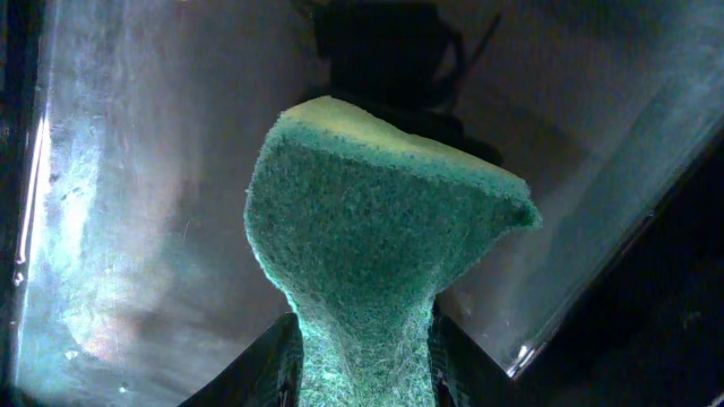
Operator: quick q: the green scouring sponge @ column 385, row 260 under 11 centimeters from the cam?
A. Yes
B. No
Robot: A.
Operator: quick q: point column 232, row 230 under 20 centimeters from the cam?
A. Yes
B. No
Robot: A.
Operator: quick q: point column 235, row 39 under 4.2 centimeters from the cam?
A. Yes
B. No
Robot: B.
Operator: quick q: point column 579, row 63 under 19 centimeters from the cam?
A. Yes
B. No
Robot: A.
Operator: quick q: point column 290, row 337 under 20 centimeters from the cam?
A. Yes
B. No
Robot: A.
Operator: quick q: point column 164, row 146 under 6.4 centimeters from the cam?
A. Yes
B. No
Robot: B.
